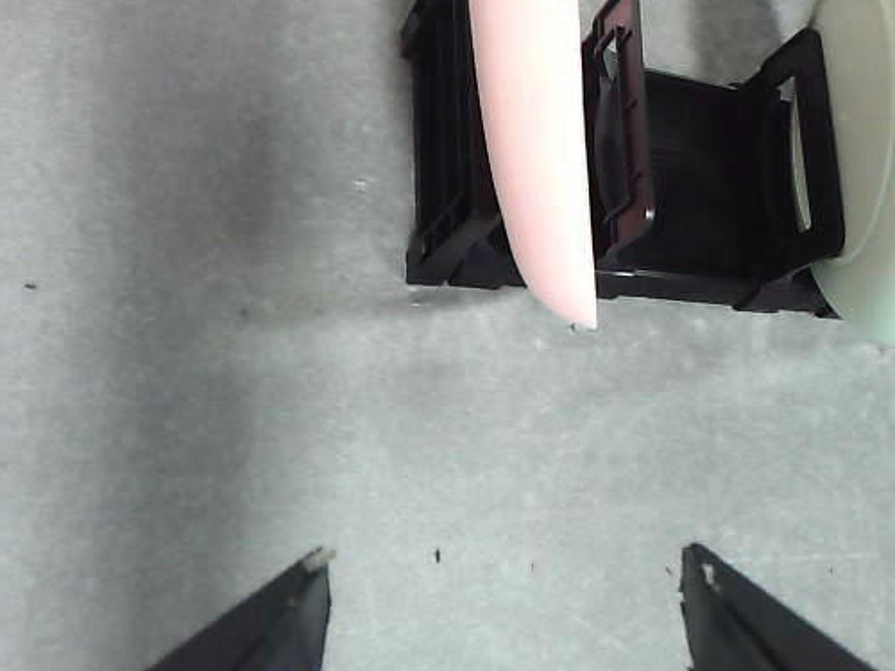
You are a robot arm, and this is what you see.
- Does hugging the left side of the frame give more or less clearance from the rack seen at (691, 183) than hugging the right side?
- More
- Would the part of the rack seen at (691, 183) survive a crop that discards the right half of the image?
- No
